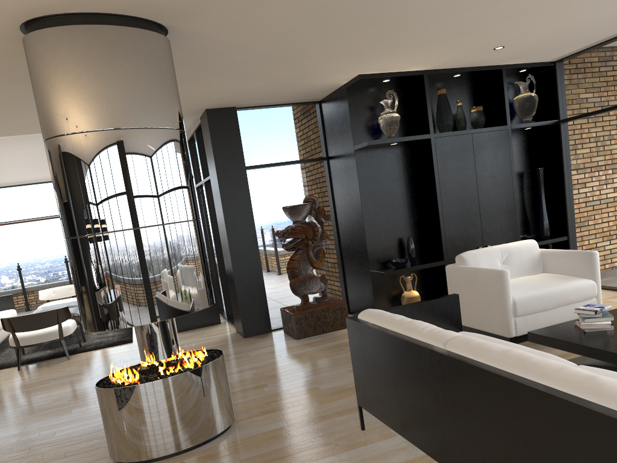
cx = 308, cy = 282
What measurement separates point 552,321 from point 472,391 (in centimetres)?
261

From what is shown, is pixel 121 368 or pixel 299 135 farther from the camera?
pixel 299 135

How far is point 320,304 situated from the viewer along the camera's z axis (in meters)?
6.34

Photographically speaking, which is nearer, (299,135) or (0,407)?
(0,407)

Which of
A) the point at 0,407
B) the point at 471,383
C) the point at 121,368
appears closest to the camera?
the point at 471,383

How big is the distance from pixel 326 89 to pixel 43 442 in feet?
14.9

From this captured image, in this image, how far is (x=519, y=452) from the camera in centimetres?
195

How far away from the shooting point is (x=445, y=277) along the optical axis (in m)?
6.11

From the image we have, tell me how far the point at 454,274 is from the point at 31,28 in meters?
3.69

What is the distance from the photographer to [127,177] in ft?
10.5

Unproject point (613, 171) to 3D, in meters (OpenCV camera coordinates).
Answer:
(3.40, -1.24, 5.92)

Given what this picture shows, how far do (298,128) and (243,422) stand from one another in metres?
4.05

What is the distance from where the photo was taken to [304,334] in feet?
19.9

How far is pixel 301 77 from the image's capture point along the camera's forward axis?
5307 mm

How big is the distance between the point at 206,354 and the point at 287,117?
12.5 ft

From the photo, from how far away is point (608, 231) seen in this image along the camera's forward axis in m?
6.13

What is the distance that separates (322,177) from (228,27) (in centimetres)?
326

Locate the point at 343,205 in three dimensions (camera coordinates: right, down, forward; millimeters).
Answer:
(433, -940, 6528)

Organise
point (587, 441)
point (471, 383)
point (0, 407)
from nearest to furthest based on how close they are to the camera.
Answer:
point (587, 441)
point (471, 383)
point (0, 407)

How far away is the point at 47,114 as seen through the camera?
122 inches

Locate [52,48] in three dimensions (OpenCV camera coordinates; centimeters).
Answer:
(-146, -133, 303)

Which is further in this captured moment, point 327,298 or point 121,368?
point 327,298

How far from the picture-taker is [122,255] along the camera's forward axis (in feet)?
10.6
